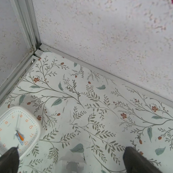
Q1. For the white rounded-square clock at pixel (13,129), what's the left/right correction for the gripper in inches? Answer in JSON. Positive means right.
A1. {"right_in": -5.0}

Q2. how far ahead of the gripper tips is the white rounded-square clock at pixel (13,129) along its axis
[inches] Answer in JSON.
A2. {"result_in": 4.4}

